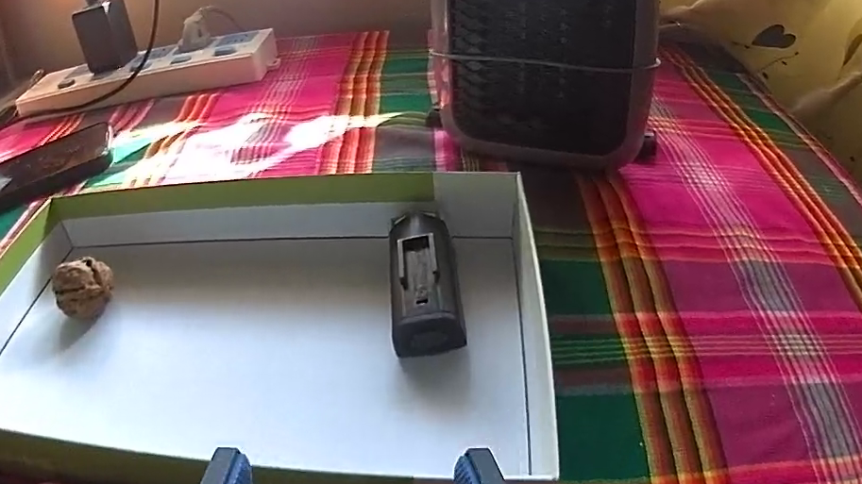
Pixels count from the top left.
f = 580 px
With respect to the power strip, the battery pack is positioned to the right in the frame.
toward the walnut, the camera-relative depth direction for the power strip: closer
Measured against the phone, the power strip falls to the right in the image.
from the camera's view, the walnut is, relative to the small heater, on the left.
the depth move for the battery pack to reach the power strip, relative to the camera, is farther
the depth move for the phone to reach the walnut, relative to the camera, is closer
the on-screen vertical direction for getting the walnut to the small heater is up
